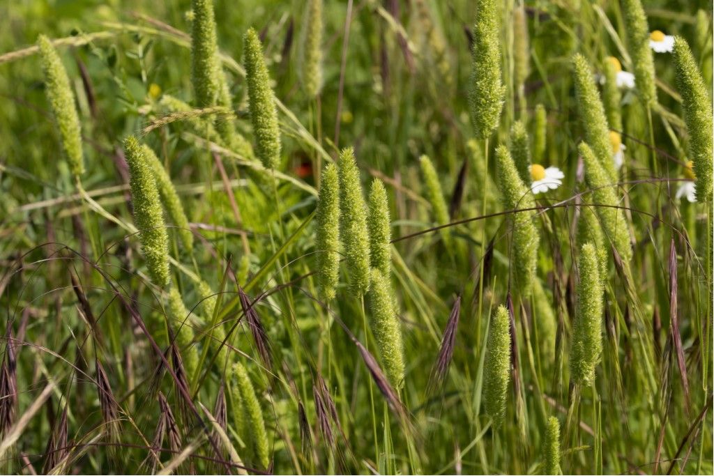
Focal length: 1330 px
40 cm — is the green grass seed head at (518, 221) closer than that to the camera? Answer: no
How far does the camera sit from the surface at (368, 251)? Answer: around 57.9 cm
i need the depth for the surface at (511, 192) Answer: around 63.8 cm
